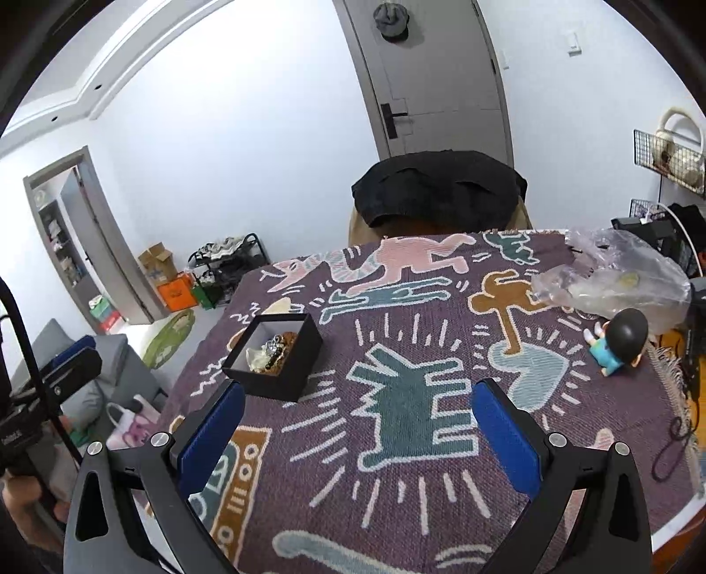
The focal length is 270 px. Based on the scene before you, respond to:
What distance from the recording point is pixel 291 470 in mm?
259

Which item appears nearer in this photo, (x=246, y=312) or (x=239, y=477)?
(x=239, y=477)

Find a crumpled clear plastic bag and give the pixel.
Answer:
(618, 278)

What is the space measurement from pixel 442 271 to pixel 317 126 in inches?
58.64

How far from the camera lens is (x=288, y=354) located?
32.8 cm

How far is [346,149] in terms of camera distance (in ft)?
5.033

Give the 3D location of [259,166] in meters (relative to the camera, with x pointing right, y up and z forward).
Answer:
(-0.684, 0.959, 1.633)

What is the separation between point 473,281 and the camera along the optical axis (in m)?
0.445

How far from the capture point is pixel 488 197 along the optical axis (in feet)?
1.982

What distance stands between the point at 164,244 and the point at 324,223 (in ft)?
5.383

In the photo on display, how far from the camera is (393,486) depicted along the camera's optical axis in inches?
8.81

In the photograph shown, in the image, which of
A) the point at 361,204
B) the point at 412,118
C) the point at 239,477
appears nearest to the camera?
the point at 239,477

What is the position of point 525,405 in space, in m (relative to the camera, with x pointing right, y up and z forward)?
(0.189, -0.113, 0.248)

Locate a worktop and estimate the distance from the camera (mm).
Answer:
[441, 508], 192 mm

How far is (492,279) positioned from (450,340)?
0.518 ft

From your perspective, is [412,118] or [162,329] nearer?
[412,118]

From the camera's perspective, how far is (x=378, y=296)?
47.8 centimetres

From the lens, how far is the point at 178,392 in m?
0.384

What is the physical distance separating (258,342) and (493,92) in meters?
1.855
